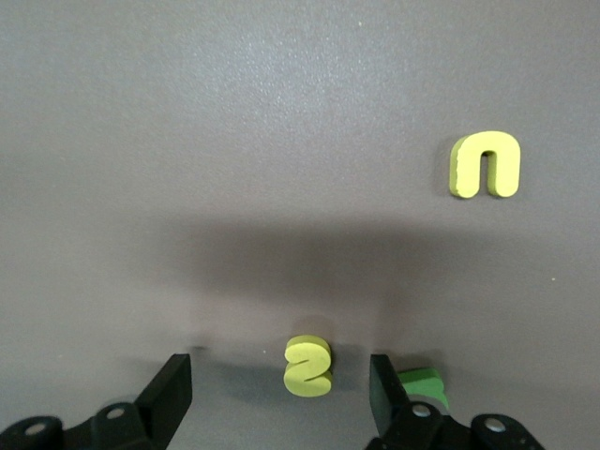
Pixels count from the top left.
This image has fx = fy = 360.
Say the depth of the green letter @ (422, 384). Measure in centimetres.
approximately 14.7 centimetres
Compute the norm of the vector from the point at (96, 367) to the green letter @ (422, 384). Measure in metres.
approximately 0.142 metres
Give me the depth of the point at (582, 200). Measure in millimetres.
approximately 139 millimetres
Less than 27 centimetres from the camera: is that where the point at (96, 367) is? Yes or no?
yes
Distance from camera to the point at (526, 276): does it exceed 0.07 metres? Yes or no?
yes
